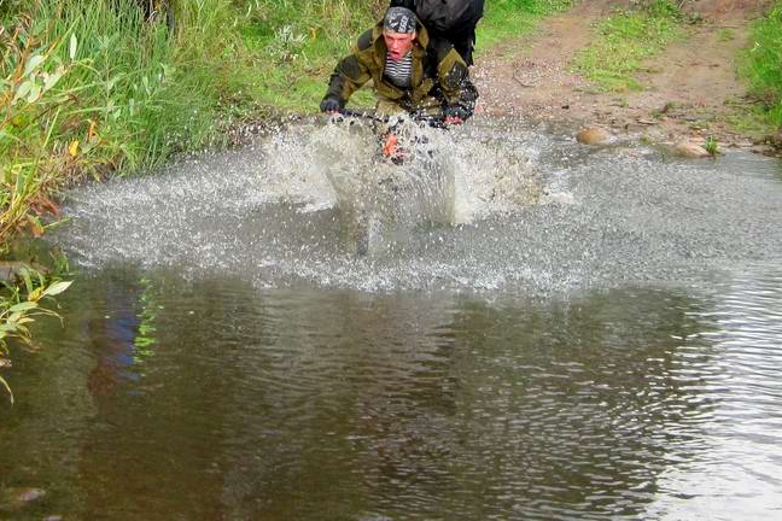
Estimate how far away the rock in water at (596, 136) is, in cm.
1088.3
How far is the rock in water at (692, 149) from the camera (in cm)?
1052.7
